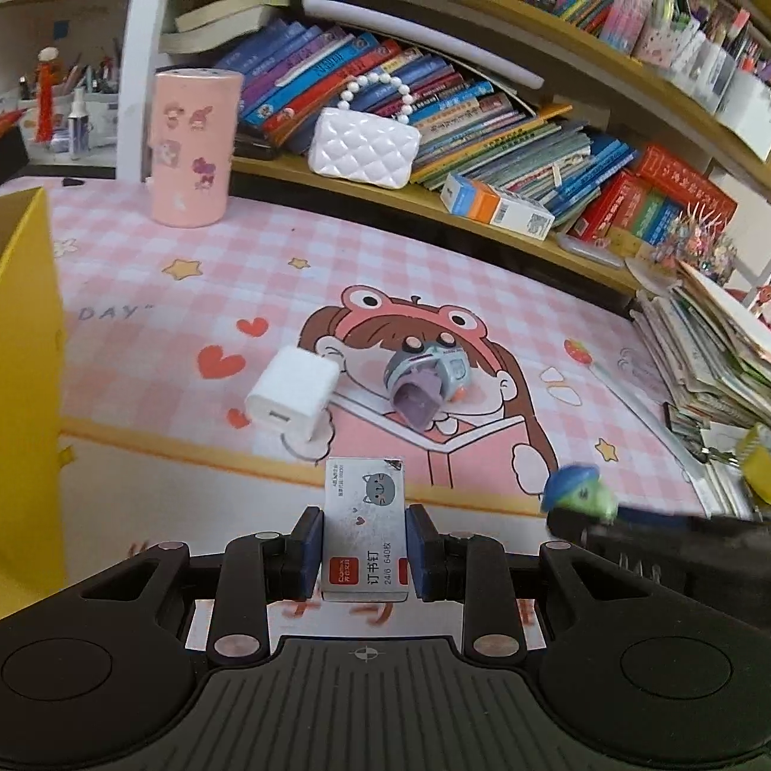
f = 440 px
The image puts the yellow box at (5, 368) at a depth of 13.2 cm.
The real-world width of the white charger cube is close to 4.5 cm.
The white charger cube and the small white staple box at (365, 528) differ in depth, and the closer of them is the small white staple box.
From the lens, the white quilted purse is about 45.7 cm away.
Measured from the camera, the closer of the pink cylindrical holder and the pink desk mat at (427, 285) is the pink cylindrical holder.
